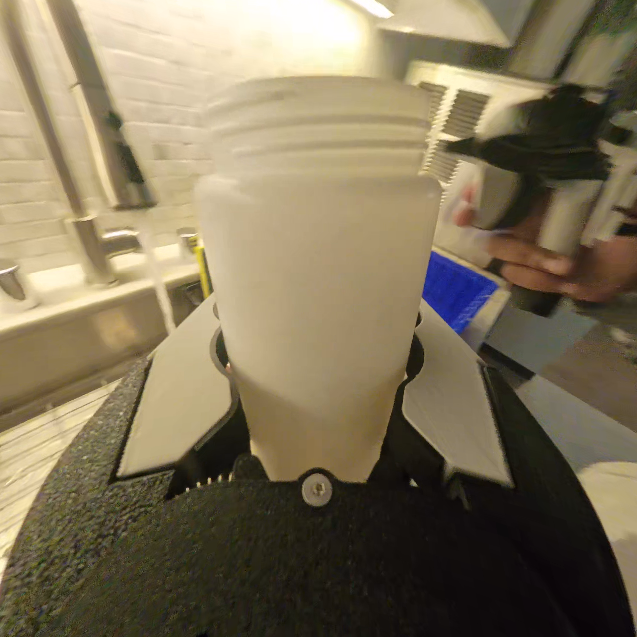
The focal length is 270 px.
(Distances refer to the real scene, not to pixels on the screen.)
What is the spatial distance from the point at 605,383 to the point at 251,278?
9.625ft

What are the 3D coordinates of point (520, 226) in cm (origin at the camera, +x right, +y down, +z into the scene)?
(17.0, -7.8, 22.5)

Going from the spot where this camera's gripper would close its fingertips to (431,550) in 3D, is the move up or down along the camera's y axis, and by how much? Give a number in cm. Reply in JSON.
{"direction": "down", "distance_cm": 5.3}

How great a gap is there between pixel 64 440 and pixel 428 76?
3.853ft

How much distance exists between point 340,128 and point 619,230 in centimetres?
21.8

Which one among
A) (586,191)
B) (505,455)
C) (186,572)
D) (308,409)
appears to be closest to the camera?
(186,572)

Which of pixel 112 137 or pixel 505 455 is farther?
pixel 112 137

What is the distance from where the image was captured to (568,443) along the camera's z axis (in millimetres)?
1498

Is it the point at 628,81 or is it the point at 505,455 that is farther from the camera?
the point at 628,81

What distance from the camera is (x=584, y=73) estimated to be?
63.0cm

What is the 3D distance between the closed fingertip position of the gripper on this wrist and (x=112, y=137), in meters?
0.214

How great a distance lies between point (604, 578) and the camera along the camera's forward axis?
1.75 inches

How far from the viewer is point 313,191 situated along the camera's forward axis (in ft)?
0.171

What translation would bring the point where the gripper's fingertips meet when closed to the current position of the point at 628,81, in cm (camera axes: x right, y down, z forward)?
(22.4, -15.8, 4.1)

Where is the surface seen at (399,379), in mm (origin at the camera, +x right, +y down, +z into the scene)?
(28, 21, 94)

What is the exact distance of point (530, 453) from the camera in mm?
62

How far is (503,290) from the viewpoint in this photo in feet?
2.498

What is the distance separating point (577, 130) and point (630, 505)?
237 mm

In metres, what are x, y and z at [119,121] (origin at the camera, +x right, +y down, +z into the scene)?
(-0.157, -0.156, 0.212)

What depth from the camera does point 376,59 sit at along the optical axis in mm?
730

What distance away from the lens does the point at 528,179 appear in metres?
0.204

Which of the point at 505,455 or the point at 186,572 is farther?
the point at 505,455

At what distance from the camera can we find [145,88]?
42.3 cm

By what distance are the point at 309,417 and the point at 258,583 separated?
4.6cm

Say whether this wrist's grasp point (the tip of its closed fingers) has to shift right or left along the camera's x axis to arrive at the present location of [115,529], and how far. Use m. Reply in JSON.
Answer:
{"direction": "left", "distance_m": 0.038}

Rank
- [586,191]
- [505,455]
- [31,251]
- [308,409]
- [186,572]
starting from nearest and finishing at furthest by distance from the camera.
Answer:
[186,572] → [505,455] → [308,409] → [586,191] → [31,251]

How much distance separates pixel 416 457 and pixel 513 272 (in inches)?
9.03
